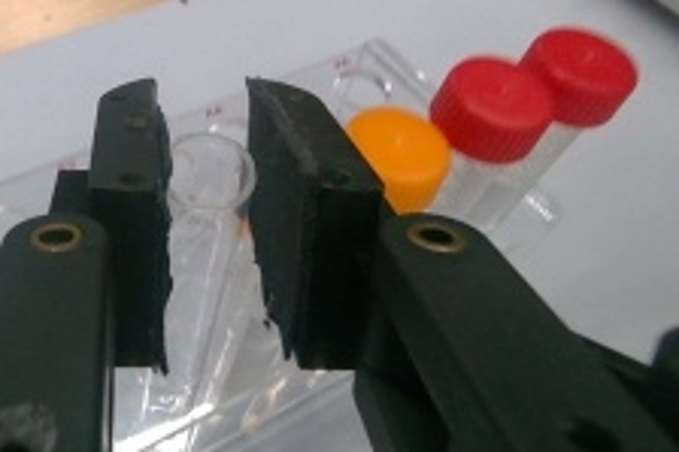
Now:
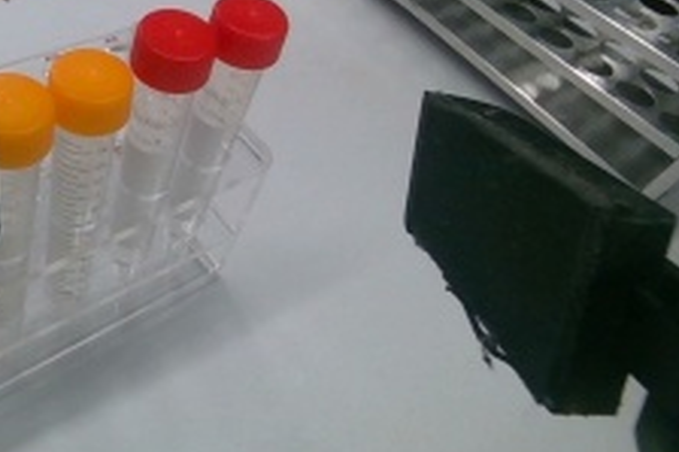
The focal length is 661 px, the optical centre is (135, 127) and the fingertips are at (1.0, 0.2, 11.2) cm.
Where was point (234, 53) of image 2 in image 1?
[569, 110]
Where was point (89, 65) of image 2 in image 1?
[392, 130]
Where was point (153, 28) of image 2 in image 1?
[469, 84]
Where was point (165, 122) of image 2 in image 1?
[465, 190]
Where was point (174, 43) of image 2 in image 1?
[500, 104]
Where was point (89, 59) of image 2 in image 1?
[390, 122]
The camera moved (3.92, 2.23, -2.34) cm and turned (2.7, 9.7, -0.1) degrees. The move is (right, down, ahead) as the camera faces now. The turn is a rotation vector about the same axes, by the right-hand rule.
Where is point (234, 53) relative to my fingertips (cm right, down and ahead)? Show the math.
Match in image 1: (569, 110)
Lens distortion: small
Corrected for the turn = (569, 110) rotated by (-2.7, -9.7, 0.1) degrees = (424, 142)
Shift in x = 424 - 234 = 190 px
Pixels from centre = 424 - 135 = 289 px
Depth = (focal length * move right - pixels from centre * move ahead) / shift = (661 * 3.92 - 289 * (-2.34)) / 190 = (2591.12 - (-676.26)) / 190 = 3267.38 / 190 = 17.2 cm
Right of the camera = (x - centre x) * depth / focal length = (234 - 135) * 17.2 / 661 = 2.6 cm
Down from the camera = (y - centre y) * depth / focal length = (53 - 127) * 17.2 / 661 = -1.9 cm
Offset = (right, down, depth) - fingertips = (2.6, -1.9, 17.2) - (1.0, 0.2, 11.2) = (1.6, -2.1, 6.0) cm
Would closing now pinch that exact spot? no
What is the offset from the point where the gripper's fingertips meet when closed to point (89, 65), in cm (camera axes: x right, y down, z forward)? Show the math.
Match in image 1: (392, 130)
Lens distortion: small
Corrected for the turn = (392, 130) rotated by (-2.7, -9.7, 0.1) degrees = (270, 161)
Shift in x = 270 - 89 = 181 px
Pixels from centre = 270 - 135 = 135 px
Depth = (focal length * move right - pixels from centre * move ahead) / shift = (661 * 3.92 - 135 * (-2.34)) / 181 = (2591.12 - (-315.9)) / 181 = 2907.02 / 181 = 16.1 cm
Right of the camera = (x - centre x) * depth / focal length = (89 - 135) * 16.1 / 661 = -1.1 cm
Down from the camera = (y - centre y) * depth / focal length = (65 - 127) * 16.1 / 661 = -1.5 cm
Offset = (right, down, depth) - fingertips = (-1.1, -1.5, 16.1) - (1.0, 0.2, 11.2) = (-2.1, -1.7, 4.9) cm
Would closing now pinch that exact spot? no
